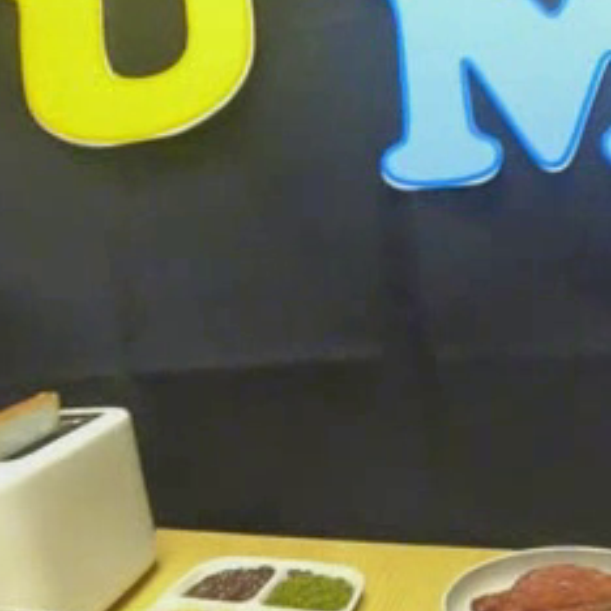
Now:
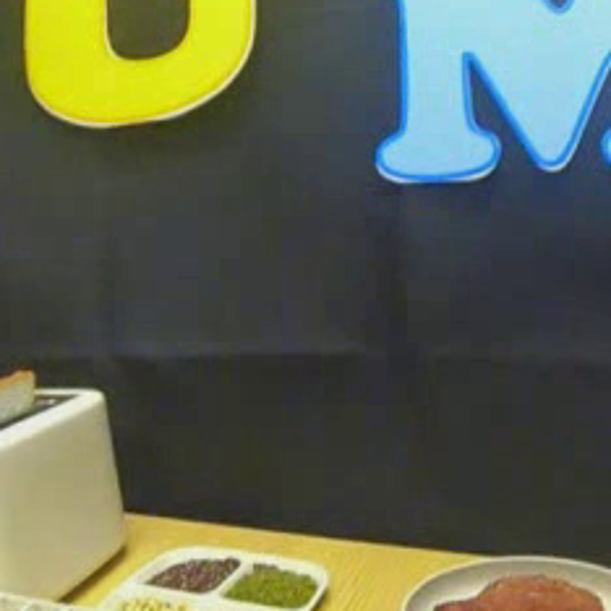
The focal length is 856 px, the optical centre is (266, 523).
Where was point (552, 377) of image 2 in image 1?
[566, 372]
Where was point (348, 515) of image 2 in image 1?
[376, 518]
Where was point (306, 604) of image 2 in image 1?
[345, 606]
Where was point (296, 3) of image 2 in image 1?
[293, 16]
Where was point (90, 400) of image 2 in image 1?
[115, 418]
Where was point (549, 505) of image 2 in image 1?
[571, 496]
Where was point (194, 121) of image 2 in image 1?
[198, 136]
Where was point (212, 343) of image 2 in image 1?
[230, 355]
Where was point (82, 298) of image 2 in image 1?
[97, 317]
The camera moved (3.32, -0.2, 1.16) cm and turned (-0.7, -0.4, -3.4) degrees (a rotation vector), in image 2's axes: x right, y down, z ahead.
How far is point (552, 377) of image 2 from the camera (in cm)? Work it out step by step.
In image 1: (566, 372)
Lens distortion: too large to triangulate
Estimated depth ≈ 68.5 cm
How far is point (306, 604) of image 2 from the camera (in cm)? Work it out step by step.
In image 1: (345, 606)
Lens distortion: too large to triangulate
Estimated depth ≈ 64.8 cm
